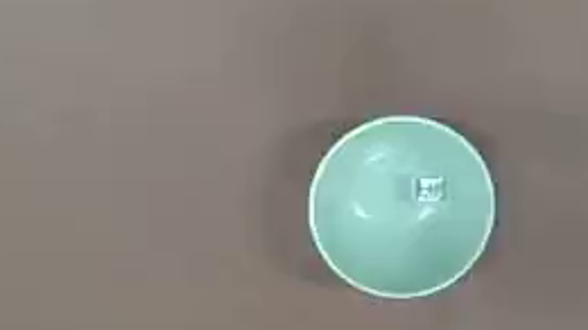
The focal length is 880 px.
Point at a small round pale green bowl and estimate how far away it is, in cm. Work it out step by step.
Position in the image: (405, 200)
Edge pixels: (310, 206), (494, 206)
Size in the image = 494 − 310 = 184 px
Physical size ≈ 12.3 cm
Distance = focal length × physical size / size in the image = 880 × 12.3 / 184 = 58.8 cm
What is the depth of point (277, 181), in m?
0.623
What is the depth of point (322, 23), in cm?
60.4
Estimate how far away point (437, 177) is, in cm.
60.2
